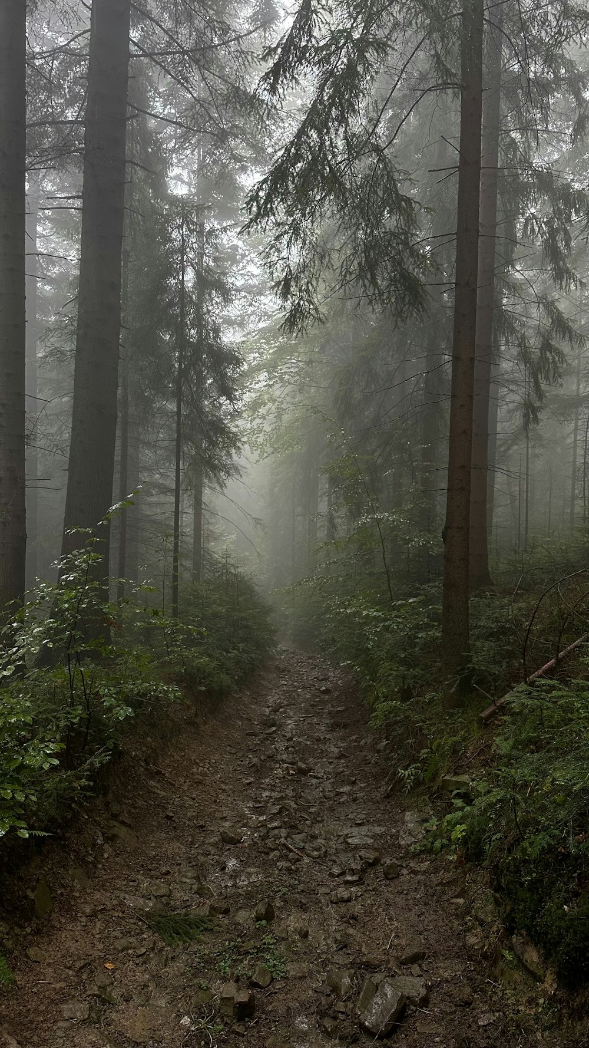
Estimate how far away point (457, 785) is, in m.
4.348
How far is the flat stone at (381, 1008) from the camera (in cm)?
280.3
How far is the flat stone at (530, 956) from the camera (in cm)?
273.6
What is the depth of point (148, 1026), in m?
2.822
